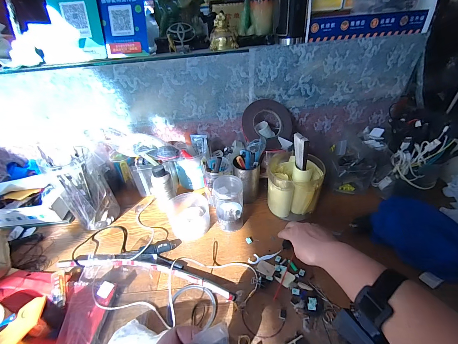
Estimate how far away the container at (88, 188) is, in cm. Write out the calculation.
Opposite edges: (72, 148), (110, 224)
True span ~ 20.7 cm
Span in the image = sqrt((110 - 72)**2 + (224 - 148)**2) = 85 px
Focal length ~ 230 px
Depth = focal length * true span / span in the image = 230 * 20.7 / 85 = 56.0 cm
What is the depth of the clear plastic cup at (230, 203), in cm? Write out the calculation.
Opposite edges: (227, 175), (229, 232)
True span ~ 13.2 cm
Span in the image = sqrt((229 - 227)**2 + (232 - 175)**2) = 57 px
Depth = focal length * true span / span in the image = 230 * 13.2 / 57 = 53.3 cm
